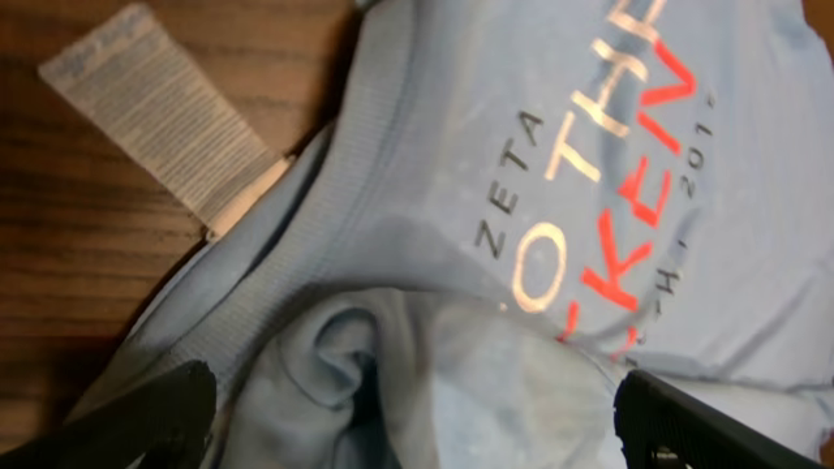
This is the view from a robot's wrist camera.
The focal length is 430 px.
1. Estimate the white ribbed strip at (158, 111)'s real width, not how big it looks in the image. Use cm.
~2.7 cm
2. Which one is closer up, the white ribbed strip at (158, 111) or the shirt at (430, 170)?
The white ribbed strip
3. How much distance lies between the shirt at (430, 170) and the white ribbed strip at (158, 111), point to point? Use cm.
~8.2 cm
